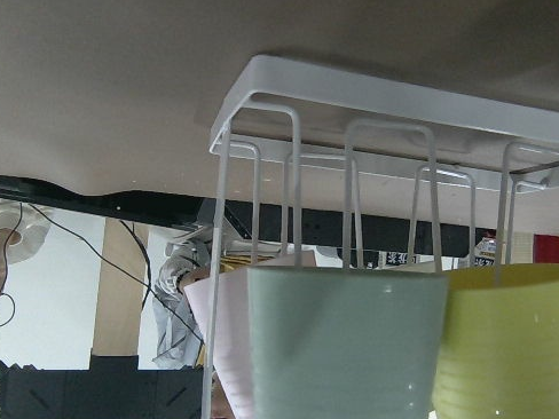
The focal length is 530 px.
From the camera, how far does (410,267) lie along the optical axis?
316 millimetres

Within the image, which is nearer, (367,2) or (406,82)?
(367,2)

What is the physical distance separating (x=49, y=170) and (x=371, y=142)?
34.3 cm

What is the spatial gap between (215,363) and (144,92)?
0.143 m

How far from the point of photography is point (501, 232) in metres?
0.250

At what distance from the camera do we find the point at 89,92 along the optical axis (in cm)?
27.0

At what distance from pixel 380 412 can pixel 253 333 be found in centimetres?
5.1

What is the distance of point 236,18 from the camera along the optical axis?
175 millimetres

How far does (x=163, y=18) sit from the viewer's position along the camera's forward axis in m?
0.181

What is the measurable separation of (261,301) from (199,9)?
3.81 inches

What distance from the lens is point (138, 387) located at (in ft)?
3.871

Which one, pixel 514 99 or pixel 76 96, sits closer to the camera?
pixel 514 99

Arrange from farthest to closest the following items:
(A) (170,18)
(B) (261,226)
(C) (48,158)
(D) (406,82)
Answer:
(B) (261,226)
(C) (48,158)
(D) (406,82)
(A) (170,18)

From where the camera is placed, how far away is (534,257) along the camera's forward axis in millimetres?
842

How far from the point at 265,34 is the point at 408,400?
0.431ft

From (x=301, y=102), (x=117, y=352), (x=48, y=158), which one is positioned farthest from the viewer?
(x=117, y=352)

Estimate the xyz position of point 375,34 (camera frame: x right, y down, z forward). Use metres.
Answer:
(0.032, -0.058, 0.176)

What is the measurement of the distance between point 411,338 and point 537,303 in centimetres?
5.9

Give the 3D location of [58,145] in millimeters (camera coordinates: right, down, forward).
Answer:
(-164, -47, 409)

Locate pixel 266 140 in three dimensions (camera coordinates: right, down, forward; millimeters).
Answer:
(-8, -43, 331)

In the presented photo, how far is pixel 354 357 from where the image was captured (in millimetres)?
164

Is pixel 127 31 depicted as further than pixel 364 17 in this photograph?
Yes

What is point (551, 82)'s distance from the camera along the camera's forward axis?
0.667 feet
